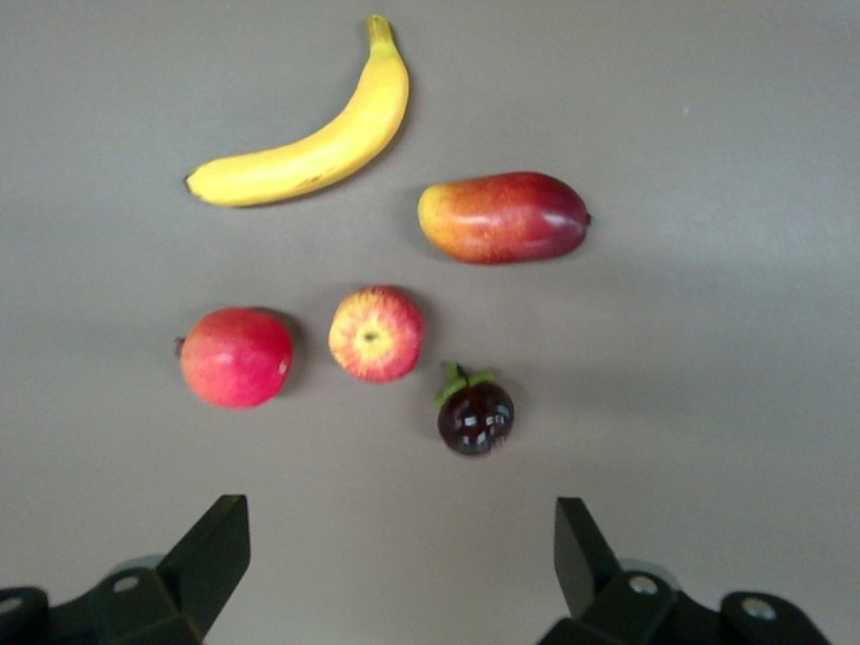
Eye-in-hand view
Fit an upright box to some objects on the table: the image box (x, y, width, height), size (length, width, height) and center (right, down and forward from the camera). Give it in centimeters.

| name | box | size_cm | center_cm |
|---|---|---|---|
| red apple | [179, 308, 114, 100] | [7.2, 7.2, 7.2] | [-14.1, 2.3, 40.2] |
| yellow banana | [185, 15, 223, 192] | [18.4, 7.8, 3.8] | [-8.6, -13.5, 38.8] |

